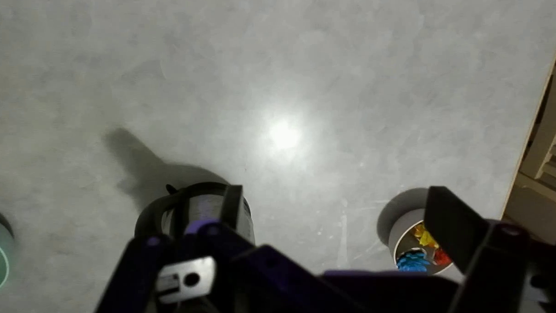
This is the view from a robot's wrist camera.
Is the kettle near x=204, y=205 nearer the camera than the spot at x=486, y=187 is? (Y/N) Y
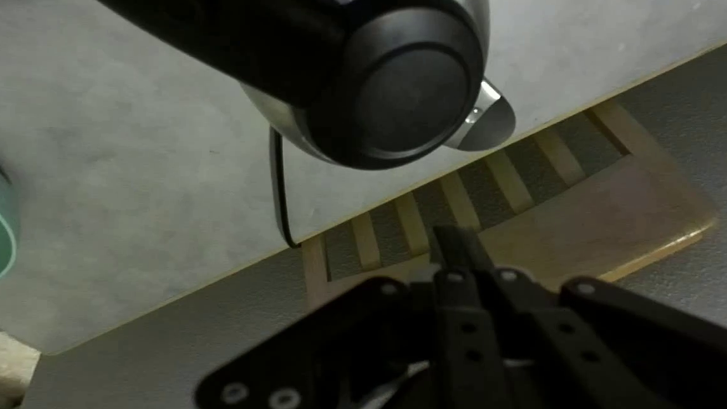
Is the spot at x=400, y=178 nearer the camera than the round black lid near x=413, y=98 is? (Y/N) N
